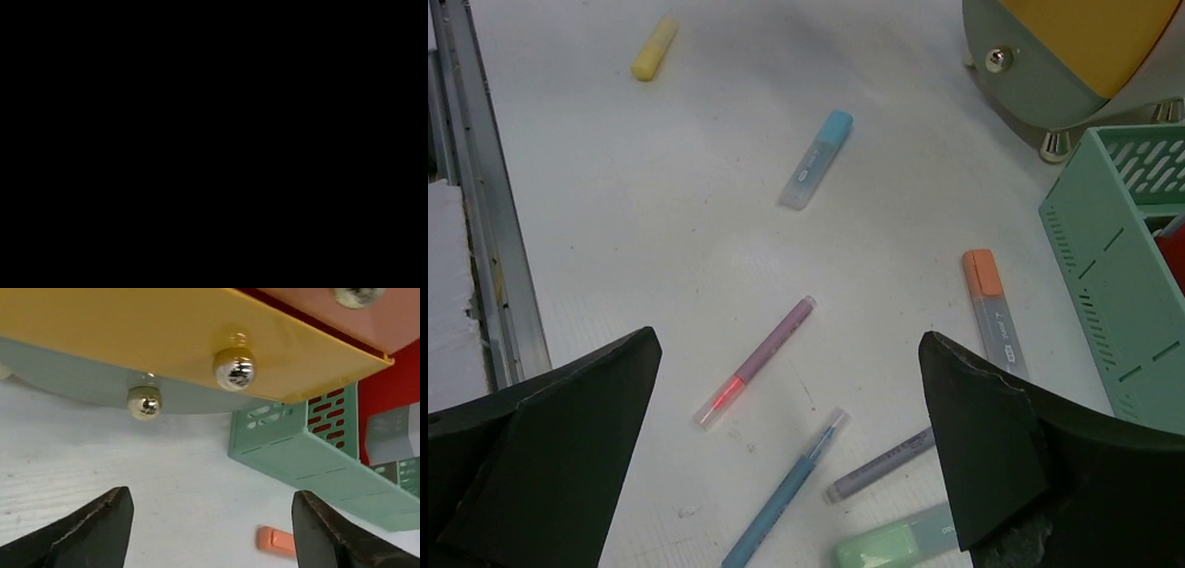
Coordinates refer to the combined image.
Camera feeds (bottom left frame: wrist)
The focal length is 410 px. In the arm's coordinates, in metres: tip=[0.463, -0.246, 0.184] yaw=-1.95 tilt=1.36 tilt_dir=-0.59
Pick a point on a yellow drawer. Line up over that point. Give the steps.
Yellow drawer: pixel (138, 312)
Spot straight below the gripper: (42, 547)
Error right in the picture ~ -0.026 m (measured in the arm's xy plane; from this camera angle, the point appears right of the landing spot)
Error up in the picture ~ 0.080 m
Picture right, in the arm's axes = (cos(yaw), sin(yaw)) = (cos(-1.95), sin(-1.95)) = (-0.370, -0.929)
Picture up, in the arm's axes = (-sin(yaw), cos(yaw)) = (0.929, -0.370)
Move = error right * picture right + error up * picture up = -0.026 * (-0.370, -0.929) + 0.080 * (0.929, -0.370) = (0.084, -0.005) m
New position = tip + move = (0.463, -0.246) + (0.084, -0.005) = (0.547, -0.251) m
Length of the move = sqrt(0.084**2 + (-0.005)**2) = 0.084 m
Lined up to begin with (within 0.02 m)? 0.084 >= 0.02, so no
